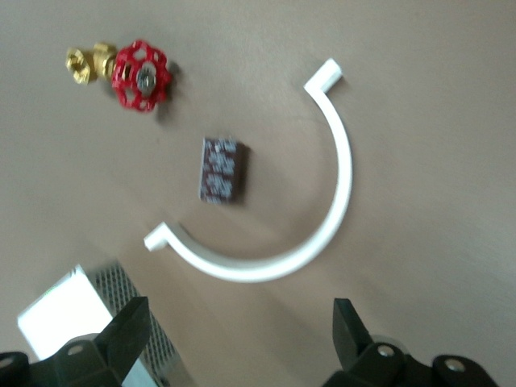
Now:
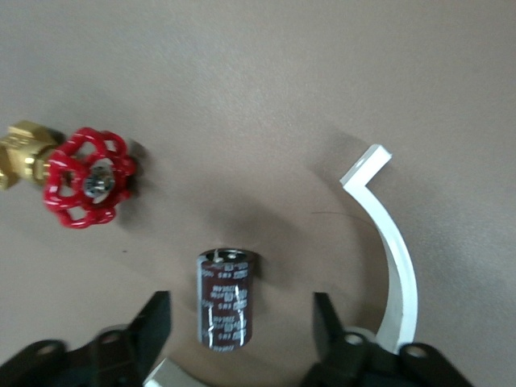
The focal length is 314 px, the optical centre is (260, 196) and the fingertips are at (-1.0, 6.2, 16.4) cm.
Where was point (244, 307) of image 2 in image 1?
[232, 175]
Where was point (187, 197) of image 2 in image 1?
[204, 103]
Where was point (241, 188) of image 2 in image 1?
[241, 96]
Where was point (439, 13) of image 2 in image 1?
out of view
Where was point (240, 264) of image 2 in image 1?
[232, 142]
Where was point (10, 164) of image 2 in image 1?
[93, 66]
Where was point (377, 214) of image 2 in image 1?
[329, 113]
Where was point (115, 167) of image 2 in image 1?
[157, 73]
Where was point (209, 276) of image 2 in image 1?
[209, 146]
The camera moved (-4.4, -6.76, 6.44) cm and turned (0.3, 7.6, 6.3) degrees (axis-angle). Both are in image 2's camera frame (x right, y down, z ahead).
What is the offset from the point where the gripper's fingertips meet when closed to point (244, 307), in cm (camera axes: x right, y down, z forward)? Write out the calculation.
Same point in image 1: (232, 175)
Lens distortion: small
With the camera's turn undone = (232, 175) rotated by (-0.3, -7.6, -6.3) degrees = (187, 182)
Shift in y = 182 - 307 = -125 px
Pixels from centre = 182 - 196 = -14 px
Depth = (focal length · move down - pixels from centre · move ahead) / shift = (314 · (-6.76) - (-14) · 6.44) / (-125) = (-2122.64 - (-90.16)) / (-125) = -2032.48 / (-125) = 16.3 cm
Right of the camera = (x - centre x) · depth / focal length = (244 - 260) · 16.3 / 314 = -0.8 cm
Down from the camera = (y - centre y) · depth / focal length = (307 - 196) · 16.3 / 314 = 5.8 cm
Offset = (right, down, depth) - fingertips = (-0.8, 5.8, 16.3) - (-1.0, 6.2, 16.4) = (0.2, -0.4, -0.1) cm
Between the fingers? yes
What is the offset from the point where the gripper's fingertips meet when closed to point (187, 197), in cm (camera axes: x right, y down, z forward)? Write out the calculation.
Same point in image 1: (204, 103)
Lens distortion: small
With the camera's turn undone = (204, 103) rotated by (-0.3, -7.6, -6.3) degrees = (150, 111)
Shift in y = 111 - 197 = -86 px
Pixels from centre = 111 - 196 = -85 px
Depth = (focal length · move down - pixels from centre · move ahead) / shift = (314 · (-6.76) - (-85) · 6.44) / (-86) = (-2122.64 - (-547.4)) / (-86) = -1575.24 / (-86) = 18.3 cm
Right of the camera = (x - centre x) · depth / focal length = (187 - 260) · 18.3 / 314 = -4.3 cm
Down from the camera = (y - centre y) · depth / focal length = (197 - 196) · 18.3 / 314 = 0.1 cm
Offset = (right, down, depth) - fingertips = (-4.3, 0.1, 18.3) - (-1.0, 6.2, 16.4) = (-3.3, -6.1, 1.9) cm
Between the fingers? no
